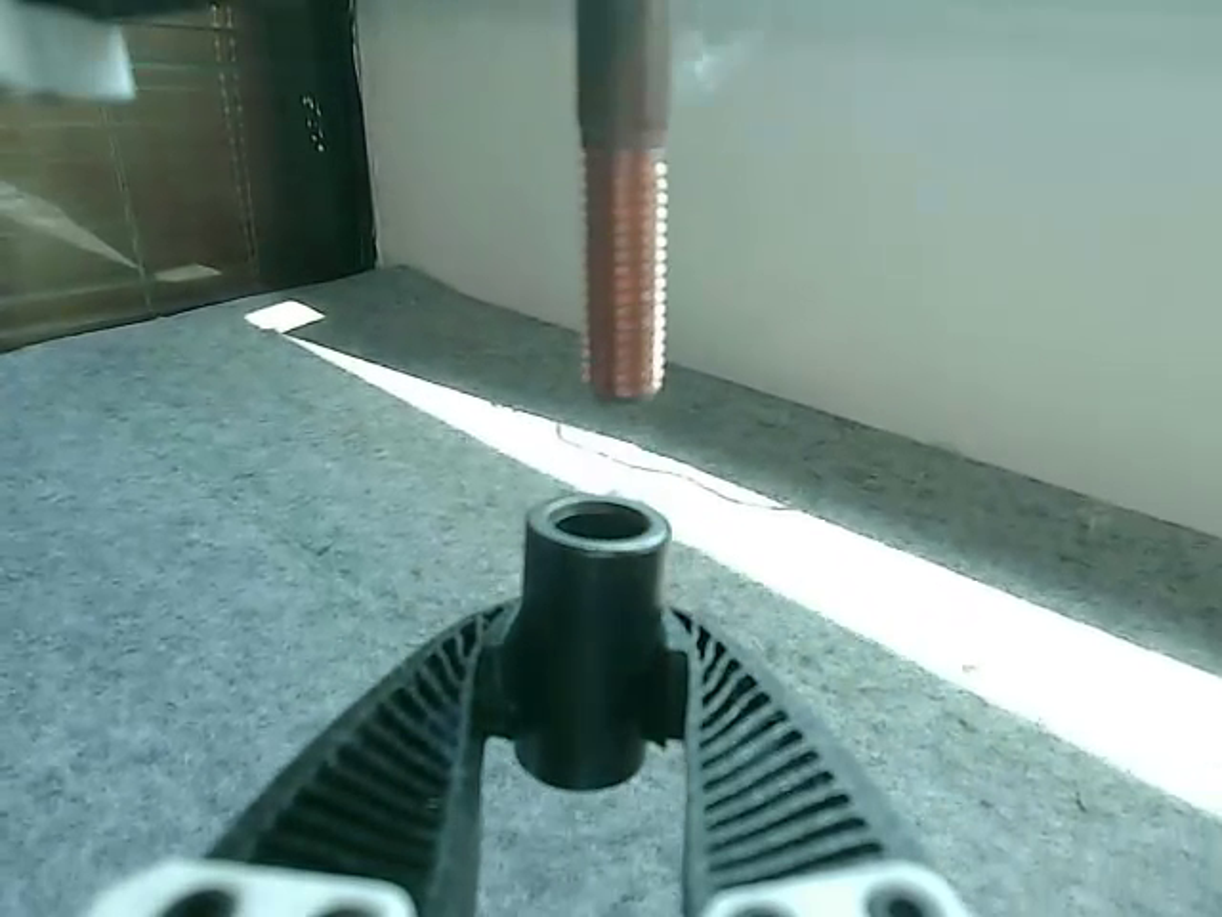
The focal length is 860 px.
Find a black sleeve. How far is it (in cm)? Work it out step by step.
Location: (594, 623)
Endpoints: (589, 495), (589, 789)
Span in pixels = 789 - 495 = 294 px
True span ~ 3.9 cm
Distance = focal length * true span / span in pixels = 860 * 3.9 / 294 = 11.4 cm
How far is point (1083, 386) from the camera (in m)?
0.44
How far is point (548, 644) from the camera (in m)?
0.11
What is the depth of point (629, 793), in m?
0.28
